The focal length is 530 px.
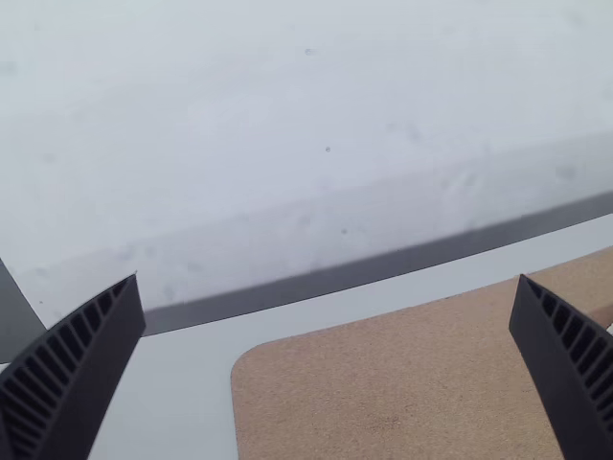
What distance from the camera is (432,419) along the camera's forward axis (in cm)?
40.2

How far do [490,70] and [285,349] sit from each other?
0.50 metres

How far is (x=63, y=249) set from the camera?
77.1 centimetres

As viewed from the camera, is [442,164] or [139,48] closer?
[139,48]

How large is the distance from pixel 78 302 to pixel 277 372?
550 millimetres

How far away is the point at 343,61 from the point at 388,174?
0.650ft

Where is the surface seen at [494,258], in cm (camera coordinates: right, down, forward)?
(17.3, 2.0, 53.4)

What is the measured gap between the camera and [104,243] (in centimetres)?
77.7

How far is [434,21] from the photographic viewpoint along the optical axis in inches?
25.63

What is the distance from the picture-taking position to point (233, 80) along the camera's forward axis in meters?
0.66

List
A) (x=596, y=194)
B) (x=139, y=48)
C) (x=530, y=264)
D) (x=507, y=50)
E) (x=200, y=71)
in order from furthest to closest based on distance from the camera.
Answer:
(x=596, y=194) → (x=507, y=50) → (x=200, y=71) → (x=139, y=48) → (x=530, y=264)

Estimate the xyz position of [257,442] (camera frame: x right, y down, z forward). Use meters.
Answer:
(-0.061, 0.170, 0.411)

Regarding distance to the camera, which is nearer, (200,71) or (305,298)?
(200,71)

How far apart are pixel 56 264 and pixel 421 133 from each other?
0.63 metres

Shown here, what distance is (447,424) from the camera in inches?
15.56

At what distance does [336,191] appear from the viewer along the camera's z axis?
795 mm

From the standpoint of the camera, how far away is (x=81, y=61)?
23.20 inches

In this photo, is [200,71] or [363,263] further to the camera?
[363,263]

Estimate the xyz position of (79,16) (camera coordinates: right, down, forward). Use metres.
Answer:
(-0.324, -0.287, 0.548)

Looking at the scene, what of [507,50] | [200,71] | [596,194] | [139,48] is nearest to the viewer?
[139,48]

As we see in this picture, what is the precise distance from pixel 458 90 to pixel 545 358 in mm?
675

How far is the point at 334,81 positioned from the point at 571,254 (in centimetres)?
38.1

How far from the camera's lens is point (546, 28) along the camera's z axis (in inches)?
26.75
